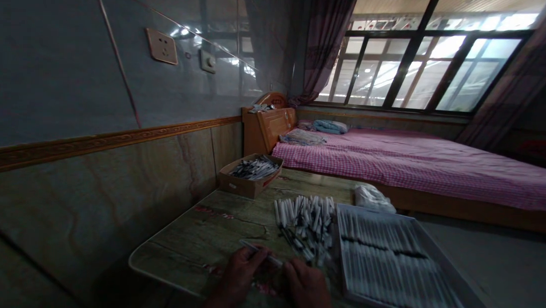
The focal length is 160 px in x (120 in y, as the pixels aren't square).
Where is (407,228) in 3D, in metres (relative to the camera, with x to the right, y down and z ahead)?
(0.423, 0.310, 0.487)

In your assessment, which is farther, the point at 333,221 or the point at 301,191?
the point at 301,191

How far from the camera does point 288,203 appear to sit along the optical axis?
1.931 feet

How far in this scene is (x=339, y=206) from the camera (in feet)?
1.868

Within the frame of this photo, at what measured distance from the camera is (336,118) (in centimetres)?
261.0

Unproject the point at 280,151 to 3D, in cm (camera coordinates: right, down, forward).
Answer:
(5.4, -2.4, 107.8)

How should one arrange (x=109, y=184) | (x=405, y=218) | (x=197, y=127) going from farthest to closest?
(x=197, y=127), (x=405, y=218), (x=109, y=184)

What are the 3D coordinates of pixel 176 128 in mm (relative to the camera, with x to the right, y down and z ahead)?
(-349, -124, 588)

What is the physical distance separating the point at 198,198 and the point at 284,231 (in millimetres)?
523

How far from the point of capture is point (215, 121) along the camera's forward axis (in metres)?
0.801

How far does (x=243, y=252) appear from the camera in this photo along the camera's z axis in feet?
1.150

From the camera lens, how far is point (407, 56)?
181.5 centimetres

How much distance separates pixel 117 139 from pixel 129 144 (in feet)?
0.119

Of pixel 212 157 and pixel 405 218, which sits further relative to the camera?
pixel 212 157

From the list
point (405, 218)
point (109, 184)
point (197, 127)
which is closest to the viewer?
point (109, 184)

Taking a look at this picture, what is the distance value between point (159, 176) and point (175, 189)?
11.5 cm

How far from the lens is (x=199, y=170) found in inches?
30.78

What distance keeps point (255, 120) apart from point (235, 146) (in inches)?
10.71

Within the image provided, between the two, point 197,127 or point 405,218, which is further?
point 197,127

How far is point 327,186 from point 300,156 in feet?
1.165

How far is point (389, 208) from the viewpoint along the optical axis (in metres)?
0.532

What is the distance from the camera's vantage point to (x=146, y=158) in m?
0.528

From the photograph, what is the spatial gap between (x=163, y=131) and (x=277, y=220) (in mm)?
541
